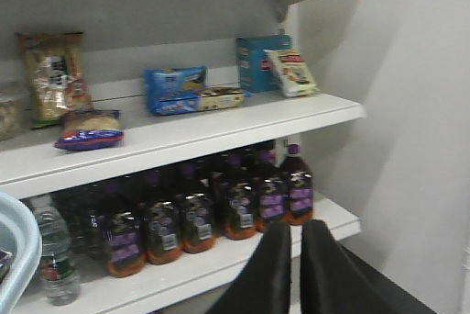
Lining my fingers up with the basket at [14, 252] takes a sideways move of 0.189m left.
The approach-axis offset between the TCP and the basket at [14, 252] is 0.161m.
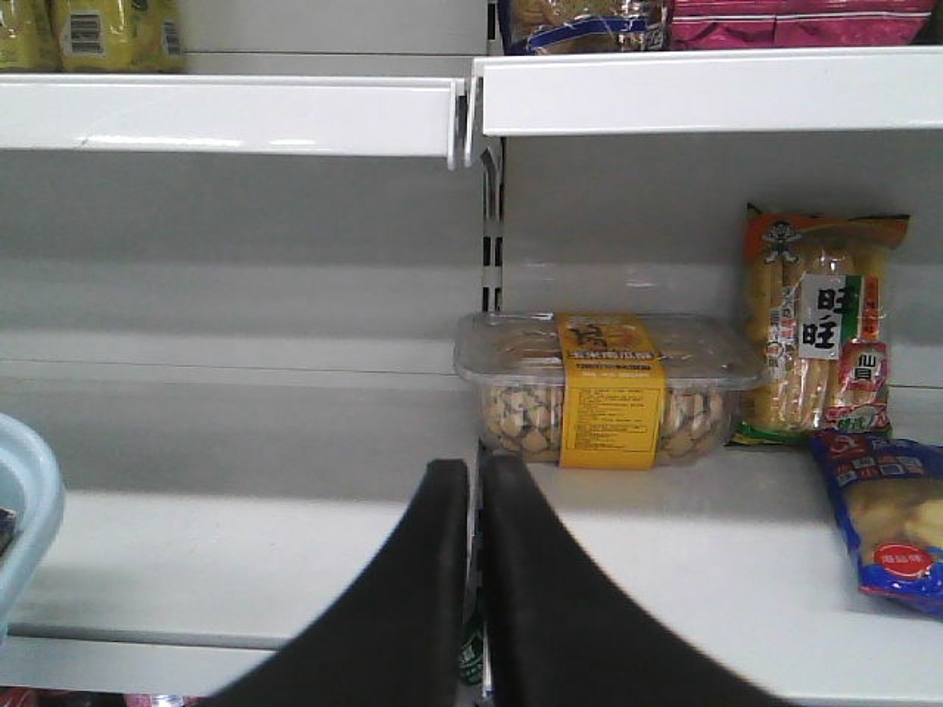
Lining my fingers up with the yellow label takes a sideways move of 0.099m right.
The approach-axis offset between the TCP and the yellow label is 0.380m.
